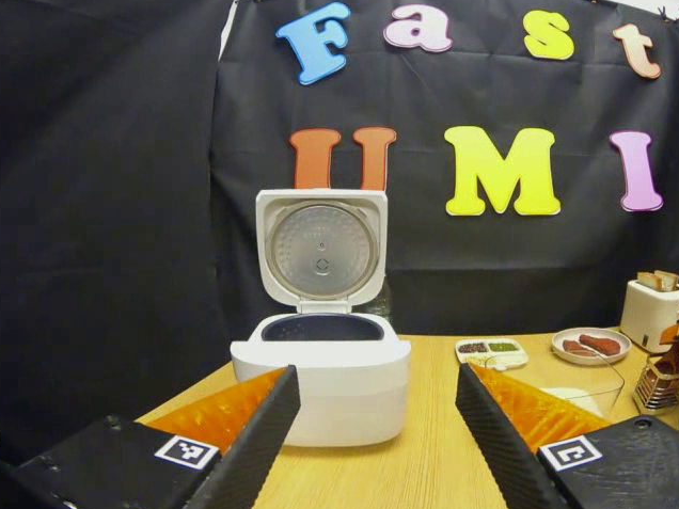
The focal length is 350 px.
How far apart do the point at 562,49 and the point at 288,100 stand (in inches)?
35.88

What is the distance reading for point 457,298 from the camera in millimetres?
906

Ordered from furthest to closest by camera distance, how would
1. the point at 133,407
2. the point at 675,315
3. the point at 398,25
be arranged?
the point at 398,25, the point at 133,407, the point at 675,315

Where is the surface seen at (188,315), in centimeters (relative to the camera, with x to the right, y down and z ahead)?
(-44.4, 20.7, 91.9)

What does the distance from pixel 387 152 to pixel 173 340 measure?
0.862 m

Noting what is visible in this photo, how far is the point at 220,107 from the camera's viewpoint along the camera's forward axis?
964mm

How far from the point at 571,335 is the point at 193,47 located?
4.577ft

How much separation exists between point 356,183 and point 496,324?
61.4cm

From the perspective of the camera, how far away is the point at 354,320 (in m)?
0.583

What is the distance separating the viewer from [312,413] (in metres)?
0.369

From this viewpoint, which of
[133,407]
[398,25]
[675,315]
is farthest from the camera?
[398,25]

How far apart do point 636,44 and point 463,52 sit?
2.252ft

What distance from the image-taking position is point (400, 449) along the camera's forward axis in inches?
15.13

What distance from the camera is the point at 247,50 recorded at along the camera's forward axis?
935mm

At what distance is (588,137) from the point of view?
0.751 meters

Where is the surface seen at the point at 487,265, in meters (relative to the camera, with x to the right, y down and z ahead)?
(0.404, 0.040, 0.877)

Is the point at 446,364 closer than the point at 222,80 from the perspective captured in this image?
Yes

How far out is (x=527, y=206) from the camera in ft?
2.748

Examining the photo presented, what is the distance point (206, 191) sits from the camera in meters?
0.961

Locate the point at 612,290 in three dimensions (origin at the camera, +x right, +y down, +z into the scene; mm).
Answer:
(783, 147, 760)

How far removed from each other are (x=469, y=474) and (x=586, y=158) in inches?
37.68

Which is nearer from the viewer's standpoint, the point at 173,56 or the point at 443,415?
the point at 443,415

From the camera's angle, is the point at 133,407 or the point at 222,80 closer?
the point at 133,407
